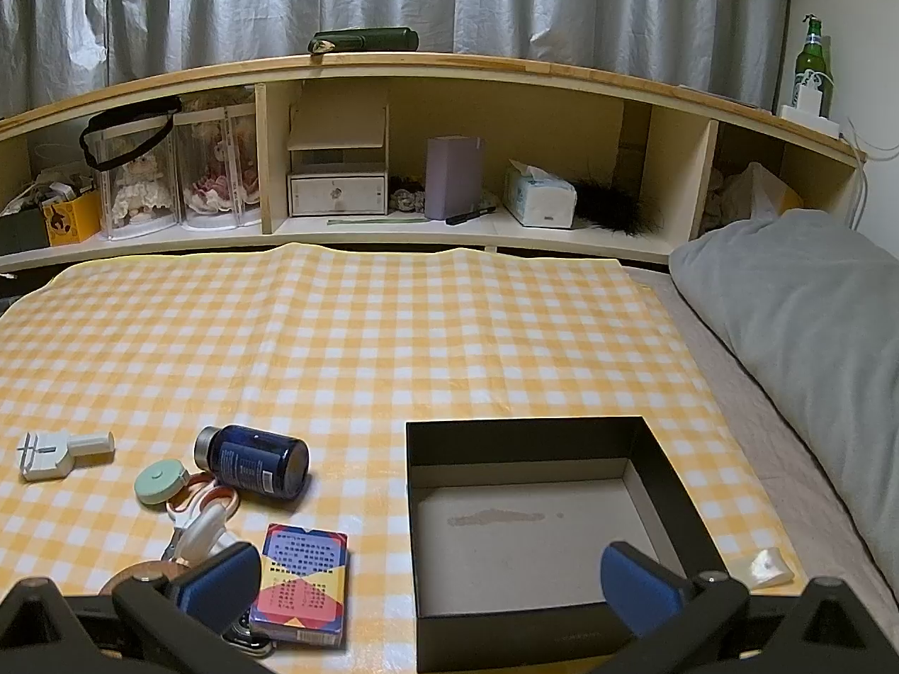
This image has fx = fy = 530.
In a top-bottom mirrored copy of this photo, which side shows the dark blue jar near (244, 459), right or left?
left
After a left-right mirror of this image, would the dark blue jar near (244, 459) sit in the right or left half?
right
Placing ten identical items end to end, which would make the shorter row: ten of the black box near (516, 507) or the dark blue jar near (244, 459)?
the dark blue jar
